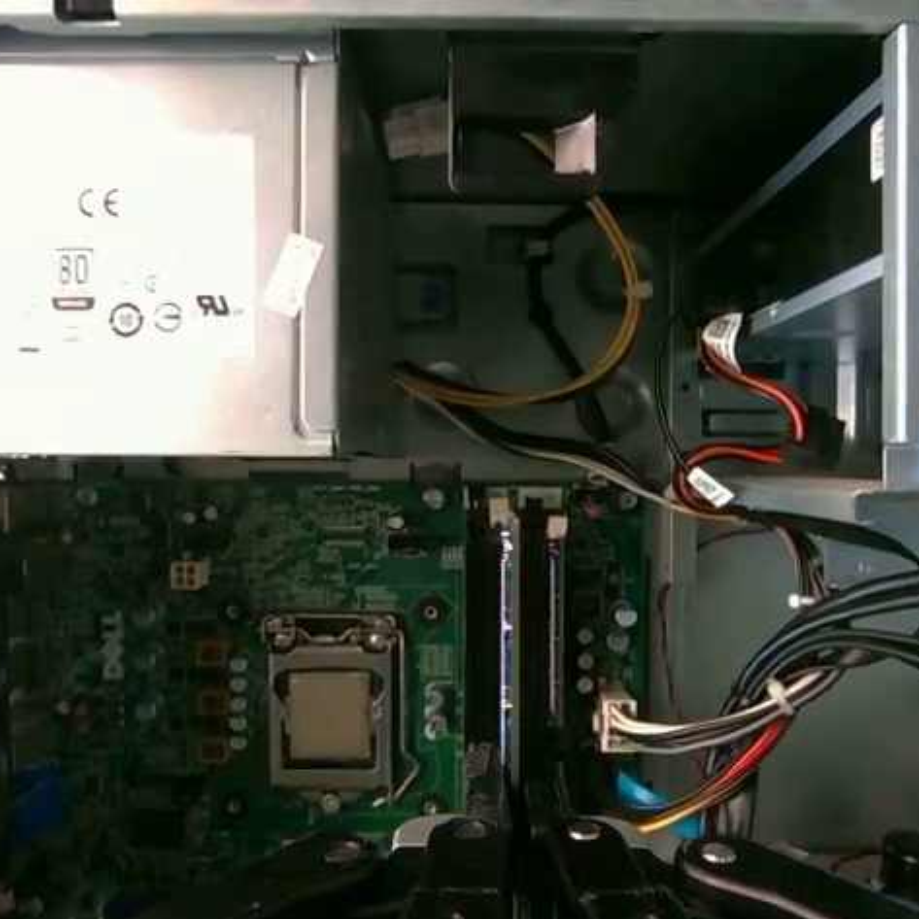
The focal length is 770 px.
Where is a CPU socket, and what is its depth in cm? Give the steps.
Location: (335, 665)
Edge pixels: (332, 614), (332, 791)
Apparent span = 791 - 614 = 177 px
Real span ≈ 6.6 cm
Depth = focal length * real span / apparent span = 770 * 6.6 / 177 = 28.7 cm
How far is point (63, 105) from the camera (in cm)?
14.7
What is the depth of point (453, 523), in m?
0.292
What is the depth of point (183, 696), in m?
0.291
